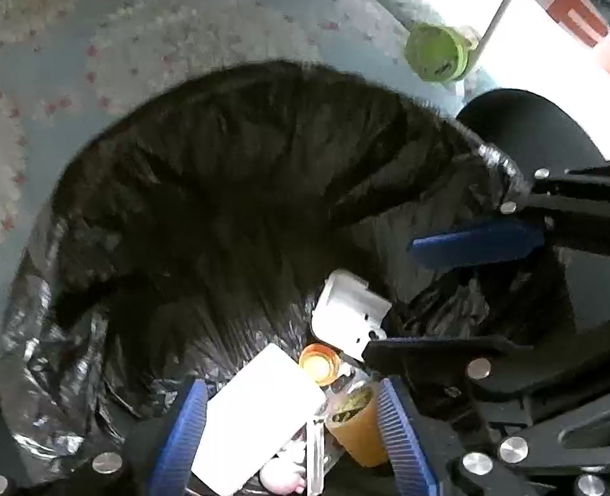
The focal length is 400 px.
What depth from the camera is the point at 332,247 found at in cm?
29.7

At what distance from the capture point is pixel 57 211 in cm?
11.4

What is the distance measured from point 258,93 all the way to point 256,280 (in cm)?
15.1

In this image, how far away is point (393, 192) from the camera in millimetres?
219

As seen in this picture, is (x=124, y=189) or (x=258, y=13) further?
(x=258, y=13)

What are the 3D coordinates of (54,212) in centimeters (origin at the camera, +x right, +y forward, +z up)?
(-8.2, 11.3, 1.3)

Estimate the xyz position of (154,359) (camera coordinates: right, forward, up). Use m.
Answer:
(-0.101, 0.248, -0.073)

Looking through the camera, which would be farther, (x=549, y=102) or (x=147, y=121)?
(x=549, y=102)

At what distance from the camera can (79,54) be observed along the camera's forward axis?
1.042 ft

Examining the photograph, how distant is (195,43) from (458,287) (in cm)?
32.3

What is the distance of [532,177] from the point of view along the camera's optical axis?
223mm

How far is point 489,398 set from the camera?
3.68 inches

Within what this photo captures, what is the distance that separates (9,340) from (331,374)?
0.22 m

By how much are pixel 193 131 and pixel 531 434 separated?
15.8 cm

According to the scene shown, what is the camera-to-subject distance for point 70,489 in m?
0.06

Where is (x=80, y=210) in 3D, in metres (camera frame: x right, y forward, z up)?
(-0.074, 0.118, 0.014)

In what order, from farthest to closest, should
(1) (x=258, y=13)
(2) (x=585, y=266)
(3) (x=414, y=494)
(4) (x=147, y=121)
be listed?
(1) (x=258, y=13) → (2) (x=585, y=266) → (4) (x=147, y=121) → (3) (x=414, y=494)

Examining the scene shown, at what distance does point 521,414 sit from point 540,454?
1.8 centimetres

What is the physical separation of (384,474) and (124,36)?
0.44m

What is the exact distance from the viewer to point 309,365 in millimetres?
273

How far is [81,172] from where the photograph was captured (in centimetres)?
12.2

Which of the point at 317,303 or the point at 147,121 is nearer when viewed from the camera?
the point at 147,121

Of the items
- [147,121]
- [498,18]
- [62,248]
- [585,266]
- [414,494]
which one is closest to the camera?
[414,494]
